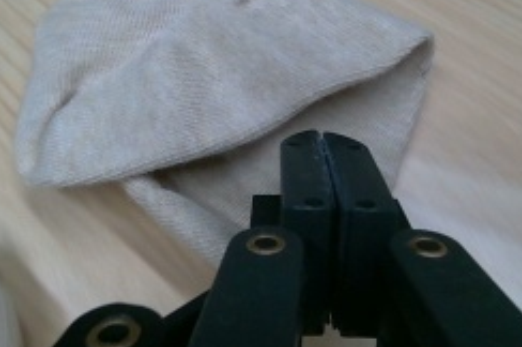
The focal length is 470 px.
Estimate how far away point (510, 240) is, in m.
0.109
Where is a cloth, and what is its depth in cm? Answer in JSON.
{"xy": [208, 54], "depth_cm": 11.7}
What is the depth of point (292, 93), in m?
0.109
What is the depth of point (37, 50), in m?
0.128
